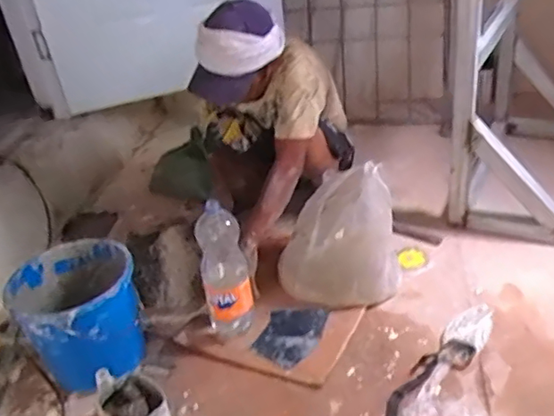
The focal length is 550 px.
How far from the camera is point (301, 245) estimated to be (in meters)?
1.379

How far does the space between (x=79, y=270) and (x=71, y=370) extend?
9.32 inches

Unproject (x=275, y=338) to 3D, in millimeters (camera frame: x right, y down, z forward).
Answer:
(-4, 310, 1303)

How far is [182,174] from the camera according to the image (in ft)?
6.612

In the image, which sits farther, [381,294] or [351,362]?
[381,294]

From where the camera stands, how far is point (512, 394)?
3.599ft

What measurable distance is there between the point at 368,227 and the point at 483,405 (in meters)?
0.453

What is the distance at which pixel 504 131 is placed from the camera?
2.065 meters

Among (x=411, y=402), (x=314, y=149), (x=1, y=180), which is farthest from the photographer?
(x=1, y=180)

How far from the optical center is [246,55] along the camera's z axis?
1.252m

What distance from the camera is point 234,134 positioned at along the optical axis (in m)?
1.536

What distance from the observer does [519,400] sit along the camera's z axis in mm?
1082

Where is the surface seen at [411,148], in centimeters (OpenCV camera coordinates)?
(51.5, -22.7, 207.2)

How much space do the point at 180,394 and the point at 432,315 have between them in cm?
61.7

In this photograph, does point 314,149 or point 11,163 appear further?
point 11,163

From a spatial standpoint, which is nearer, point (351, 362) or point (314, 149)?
point (351, 362)

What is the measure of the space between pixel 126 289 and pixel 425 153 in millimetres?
1284

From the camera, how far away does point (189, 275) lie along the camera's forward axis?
1528 millimetres

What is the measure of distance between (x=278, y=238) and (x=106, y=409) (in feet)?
2.369

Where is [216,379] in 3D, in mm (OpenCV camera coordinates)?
(-135, 385, 1239)

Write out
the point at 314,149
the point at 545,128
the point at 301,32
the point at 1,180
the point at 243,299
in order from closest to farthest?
1. the point at 243,299
2. the point at 314,149
3. the point at 1,180
4. the point at 545,128
5. the point at 301,32

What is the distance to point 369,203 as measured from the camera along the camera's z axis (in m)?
1.306

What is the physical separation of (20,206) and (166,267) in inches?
21.34
